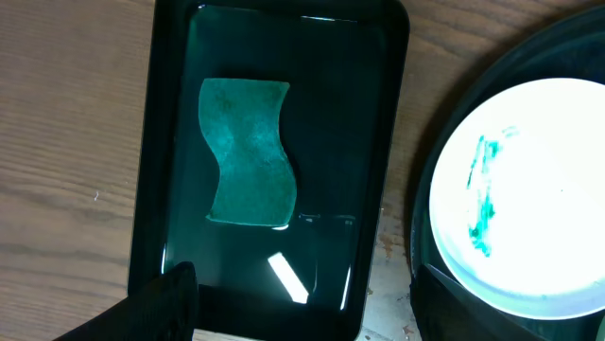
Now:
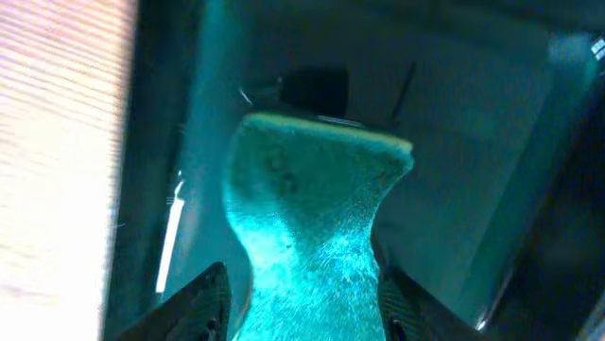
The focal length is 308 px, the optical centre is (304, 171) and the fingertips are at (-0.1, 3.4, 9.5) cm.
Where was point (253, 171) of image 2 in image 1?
[210, 102]
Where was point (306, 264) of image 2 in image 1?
[242, 150]
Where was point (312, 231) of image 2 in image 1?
[241, 128]
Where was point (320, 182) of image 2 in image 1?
[242, 103]
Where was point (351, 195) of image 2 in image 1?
[258, 108]
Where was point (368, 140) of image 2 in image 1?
[262, 81]
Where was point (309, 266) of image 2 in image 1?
[244, 150]
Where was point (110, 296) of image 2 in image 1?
[139, 188]
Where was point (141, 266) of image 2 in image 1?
[159, 169]
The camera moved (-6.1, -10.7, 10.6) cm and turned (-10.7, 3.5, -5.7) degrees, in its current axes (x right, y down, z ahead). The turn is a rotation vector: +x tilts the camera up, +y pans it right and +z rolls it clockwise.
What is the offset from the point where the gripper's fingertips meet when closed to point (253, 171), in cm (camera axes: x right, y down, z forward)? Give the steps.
Match in image 1: (210, 102)
Lens distortion: small
With the camera's turn undone = (210, 102) rotated by (10.7, -3.5, 5.7) degrees = (193, 25)
Disparity in y = 25 - 171 = -146 px
Pixels from centre = 25 - 171 = -146 px
Depth = (focal length · move down - pixels from centre · move ahead) / disparity = (308 · (-10.7) - (-146) · 10.6) / (-146) = (-3295.6 - (-1547.6)) / (-146) = -1748 / (-146) = 12.0 cm
Right of the camera = (x - centre x) · depth / focal length = (253 - 304) · 12.0 / 308 = -2.0 cm
Down from the camera = (y - centre y) · depth / focal length = (171 - 171) · 12.0 / 308 = 0.0 cm
Offset = (right, down, depth) - fingertips = (-2.0, 0.0, 12.0) - (-0.1, 3.4, 9.5) = (-1.9, -3.4, 2.5) cm
Would closing now pinch that exact spot? no
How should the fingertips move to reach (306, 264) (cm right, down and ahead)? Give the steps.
Match in image 1: (242, 150)
Lens distortion: small
With the camera's turn undone = (242, 150) rotated by (10.7, -3.5, 5.7) degrees = (225, 83)
Disparity in y = 83 - 264 = -181 px
Pixels from centre = 83 - 171 = -88 px
Depth = (focal length · move down - pixels from centre · move ahead) / disparity = (308 · (-10.7) - (-88) · 10.6) / (-181) = (-3295.6 - (-932.8)) / (-181) = -2362.8 / (-181) = 13.1 cm
Right of the camera = (x - centre x) · depth / focal length = (306 - 304) · 13.1 / 308 = 0.1 cm
Down from the camera = (y - centre y) · depth / focal length = (264 - 171) · 13.1 / 308 = 4.0 cm
Offset = (right, down, depth) - fingertips = (0.1, 4.0, 13.1) - (-0.1, 3.4, 9.5) = (0.2, 0.6, 3.6) cm
Would closing now pinch that exact spot? no
